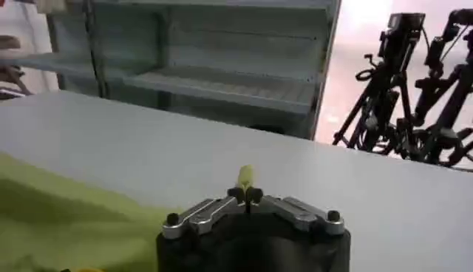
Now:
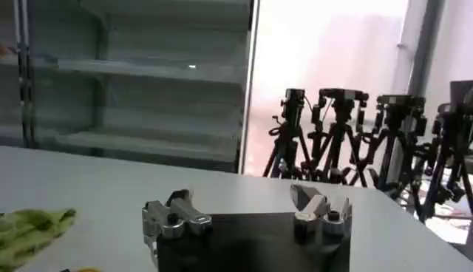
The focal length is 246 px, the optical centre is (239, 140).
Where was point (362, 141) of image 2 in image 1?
out of view
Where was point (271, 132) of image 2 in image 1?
[359, 76]
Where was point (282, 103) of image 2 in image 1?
[383, 35]
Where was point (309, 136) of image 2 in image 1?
[417, 84]
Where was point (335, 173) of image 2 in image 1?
[447, 136]
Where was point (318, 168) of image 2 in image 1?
[422, 128]
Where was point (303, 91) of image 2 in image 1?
[422, 17]
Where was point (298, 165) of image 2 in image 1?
[394, 124]
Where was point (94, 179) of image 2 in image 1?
[136, 139]
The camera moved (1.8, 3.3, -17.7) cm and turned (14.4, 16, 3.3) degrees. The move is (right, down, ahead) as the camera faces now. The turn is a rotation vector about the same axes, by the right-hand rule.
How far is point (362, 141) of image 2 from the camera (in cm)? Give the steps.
Match in image 1: out of view, so can't triangulate
Depth ≈ 141.3 cm
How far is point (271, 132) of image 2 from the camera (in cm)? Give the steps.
Match in image 1: (359, 76)
Lens distortion: small
Without the rotation = (359, 76) rotated by (-14.4, -16, -3.3) degrees = (278, 138)
Parallax in x = 278 - 271 = 7 px, too small to triangulate
Depth ≈ 141.4 cm
